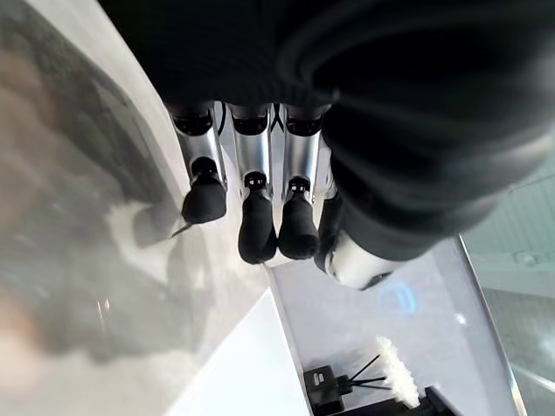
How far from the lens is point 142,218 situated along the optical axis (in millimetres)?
106

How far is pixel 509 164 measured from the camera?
48 millimetres

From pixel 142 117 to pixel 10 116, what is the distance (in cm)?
7.3

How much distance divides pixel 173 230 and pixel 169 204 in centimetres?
1.3

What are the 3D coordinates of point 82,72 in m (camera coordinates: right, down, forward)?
(-0.067, -0.047, 0.098)

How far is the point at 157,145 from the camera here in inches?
5.58

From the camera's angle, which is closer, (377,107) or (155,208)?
(377,107)

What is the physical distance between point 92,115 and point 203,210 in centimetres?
5.1

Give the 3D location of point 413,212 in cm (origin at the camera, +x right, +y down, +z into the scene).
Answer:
(3.4, 0.1, 6.7)

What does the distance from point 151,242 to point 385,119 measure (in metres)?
0.093

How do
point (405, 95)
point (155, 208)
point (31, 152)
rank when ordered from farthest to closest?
point (155, 208)
point (31, 152)
point (405, 95)

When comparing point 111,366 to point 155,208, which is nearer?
point 111,366

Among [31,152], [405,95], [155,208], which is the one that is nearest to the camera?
[405,95]

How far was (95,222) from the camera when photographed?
80 mm

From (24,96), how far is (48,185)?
0.077 feet

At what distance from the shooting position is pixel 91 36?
11.1cm

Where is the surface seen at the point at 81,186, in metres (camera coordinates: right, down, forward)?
(-0.056, -0.006, 0.080)

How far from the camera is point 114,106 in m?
0.113

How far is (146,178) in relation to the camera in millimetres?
119

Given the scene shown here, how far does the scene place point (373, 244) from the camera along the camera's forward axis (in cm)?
8.6

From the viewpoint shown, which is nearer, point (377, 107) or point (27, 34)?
point (377, 107)

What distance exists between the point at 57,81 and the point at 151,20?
5.2 cm

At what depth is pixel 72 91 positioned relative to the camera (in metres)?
0.089
